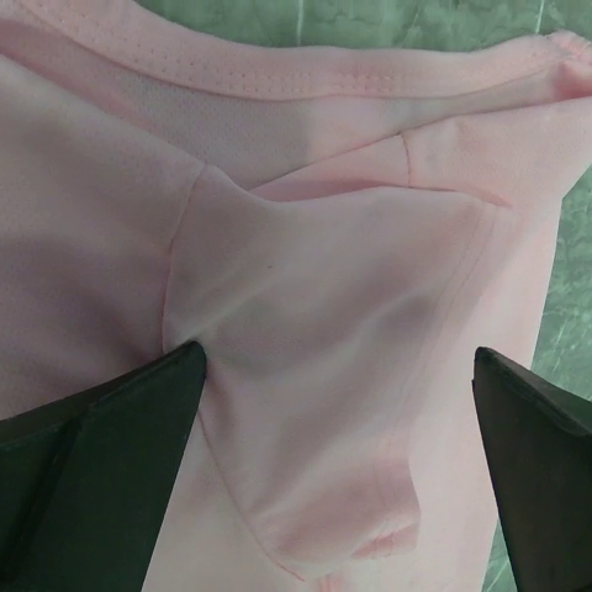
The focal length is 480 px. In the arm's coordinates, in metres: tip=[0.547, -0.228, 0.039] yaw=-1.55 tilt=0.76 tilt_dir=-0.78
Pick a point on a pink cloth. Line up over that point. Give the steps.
Pink cloth: at (329, 284)
Where the gripper would land: (308, 337)
Error right in the picture ≈ 0.008 m
Error up in the picture ≈ 0.018 m
Picture right, in the arm's axes = (cos(yaw), sin(yaw)) = (cos(-1.55), sin(-1.55)) = (0.021, -1.000)
Picture up, in the arm's axes = (-sin(yaw), cos(yaw)) = (1.000, 0.021)
Move = error right · picture right + error up · picture up = 0.008 · (0.021, -1.000) + 0.018 · (1.000, 0.021) = (0.018, -0.008) m
New position = tip + move = (0.547, -0.228) + (0.018, -0.008) = (0.565, -0.236) m
Distance to move = √(0.018² + (-0.008)²) = 0.01970 m
Lined up before the move (within 0.02 m)? 0.01970 < 0.02, so yes
